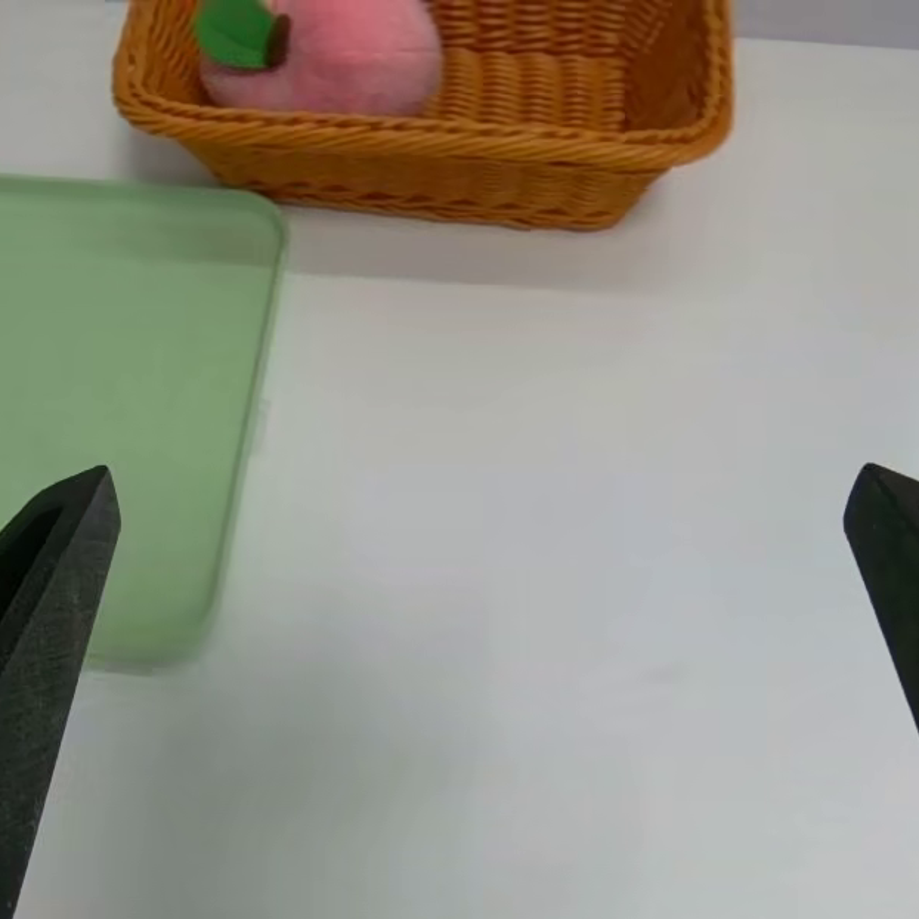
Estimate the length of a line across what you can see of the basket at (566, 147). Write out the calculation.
True span: about 27.9 cm
Edge pixels: (123, 115), (732, 115)
Span in pixels = 732 - 123 = 609 px
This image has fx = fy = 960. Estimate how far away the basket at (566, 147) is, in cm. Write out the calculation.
Distance from the camera = focal length * true span / span in pixels = 960 * 27.9 / 609 = 44.0 cm
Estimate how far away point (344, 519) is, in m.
0.448
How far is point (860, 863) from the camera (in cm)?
38.1
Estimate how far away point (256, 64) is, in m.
0.441
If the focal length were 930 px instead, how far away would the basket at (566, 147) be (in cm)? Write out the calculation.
Distance from the camera = focal length * true span / span in pixels = 930 * 27.9 / 609 = 42.6 cm
